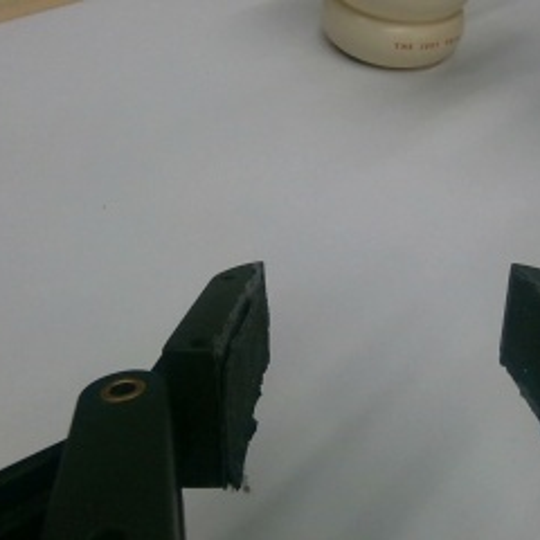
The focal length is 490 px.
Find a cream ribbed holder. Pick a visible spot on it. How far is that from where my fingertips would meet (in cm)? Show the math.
Where the fingertips would meet: at (385, 302), depth ≈ 11.4 cm
Cream ribbed holder: at (399, 34), depth ≈ 31.3 cm
Ahead = object depth - fingertip depth = 31.3 - 11.4 = 19.9 cm
Right of the fingertips ≈ 2.6 cm
Down from the fingertips ≈ -15.9 cm
Total distance = √(ahead² + right² + down²) = √(19.9² + 2.6² + (-15.9)²) = 25.6 cm
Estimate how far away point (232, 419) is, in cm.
7.7
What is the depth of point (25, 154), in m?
0.254
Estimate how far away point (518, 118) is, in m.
0.317
